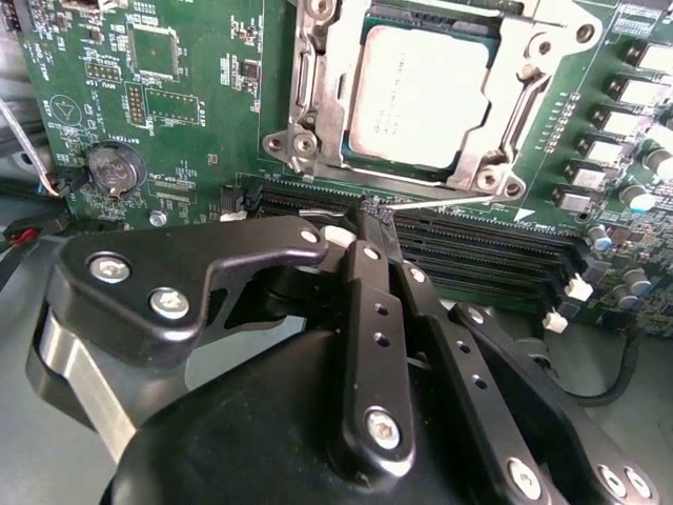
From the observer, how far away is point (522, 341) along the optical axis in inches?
7.40

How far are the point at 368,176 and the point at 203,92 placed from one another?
0.226 feet

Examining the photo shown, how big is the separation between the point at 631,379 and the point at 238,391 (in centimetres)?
18.8

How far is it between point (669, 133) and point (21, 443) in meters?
0.23

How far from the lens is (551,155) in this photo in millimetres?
152

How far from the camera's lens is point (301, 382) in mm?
74

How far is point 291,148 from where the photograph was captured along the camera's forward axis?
0.16 m

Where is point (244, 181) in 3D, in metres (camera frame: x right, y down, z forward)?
(-0.038, -0.029, 0.174)

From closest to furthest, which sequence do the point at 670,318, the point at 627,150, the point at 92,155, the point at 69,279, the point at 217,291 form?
the point at 69,279 → the point at 217,291 → the point at 627,150 → the point at 92,155 → the point at 670,318

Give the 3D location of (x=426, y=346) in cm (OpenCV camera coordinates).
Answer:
(2.1, 2.3, 9.7)

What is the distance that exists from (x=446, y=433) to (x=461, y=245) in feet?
0.37

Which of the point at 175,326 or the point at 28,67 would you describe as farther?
the point at 28,67

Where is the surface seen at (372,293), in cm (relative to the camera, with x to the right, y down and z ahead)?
(0.9, 1.0, 9.8)

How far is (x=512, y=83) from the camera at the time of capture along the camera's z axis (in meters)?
0.13

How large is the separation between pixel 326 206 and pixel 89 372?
0.12m

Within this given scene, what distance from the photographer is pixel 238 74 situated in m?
0.15

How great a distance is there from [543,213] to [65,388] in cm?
16.6

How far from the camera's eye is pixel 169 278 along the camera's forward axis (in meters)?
0.07

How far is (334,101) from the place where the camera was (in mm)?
142

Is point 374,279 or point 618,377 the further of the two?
point 618,377

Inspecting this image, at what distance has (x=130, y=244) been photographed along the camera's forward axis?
0.08 meters

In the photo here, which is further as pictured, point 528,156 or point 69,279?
point 528,156

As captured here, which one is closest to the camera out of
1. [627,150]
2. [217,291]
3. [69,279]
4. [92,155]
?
[69,279]
